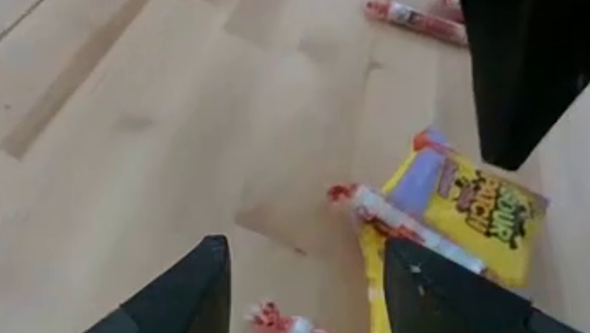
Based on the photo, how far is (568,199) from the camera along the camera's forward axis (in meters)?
0.328

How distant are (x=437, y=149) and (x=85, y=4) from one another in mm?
196

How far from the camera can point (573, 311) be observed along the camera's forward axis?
0.894 ft

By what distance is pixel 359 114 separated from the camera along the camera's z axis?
0.309 metres

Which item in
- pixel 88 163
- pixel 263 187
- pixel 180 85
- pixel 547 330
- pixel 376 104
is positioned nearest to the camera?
pixel 547 330

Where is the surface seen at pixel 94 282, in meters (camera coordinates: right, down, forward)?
(-0.072, 0.041, 0.195)

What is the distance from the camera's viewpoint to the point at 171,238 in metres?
0.217

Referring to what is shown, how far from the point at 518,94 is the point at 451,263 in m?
0.133

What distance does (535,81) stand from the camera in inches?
8.14

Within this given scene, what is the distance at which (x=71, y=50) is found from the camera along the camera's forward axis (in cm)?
26.1

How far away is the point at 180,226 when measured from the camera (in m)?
0.222

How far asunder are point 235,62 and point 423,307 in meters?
0.232

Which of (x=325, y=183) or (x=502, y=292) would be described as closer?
(x=502, y=292)

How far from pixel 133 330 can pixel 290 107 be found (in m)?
0.232

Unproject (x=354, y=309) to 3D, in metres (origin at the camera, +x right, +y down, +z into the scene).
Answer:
(0.023, 0.058, 0.227)

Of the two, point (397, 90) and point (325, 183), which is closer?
point (325, 183)

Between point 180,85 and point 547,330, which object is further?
point 180,85

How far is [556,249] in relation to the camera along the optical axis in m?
0.296

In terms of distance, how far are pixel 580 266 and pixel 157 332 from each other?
11.06 inches

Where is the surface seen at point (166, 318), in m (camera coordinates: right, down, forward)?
(-0.016, 0.019, 0.070)

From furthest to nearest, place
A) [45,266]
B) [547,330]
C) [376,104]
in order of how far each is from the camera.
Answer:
[376,104]
[45,266]
[547,330]

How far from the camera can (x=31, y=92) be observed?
0.777 ft

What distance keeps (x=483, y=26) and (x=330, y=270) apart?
0.114 metres
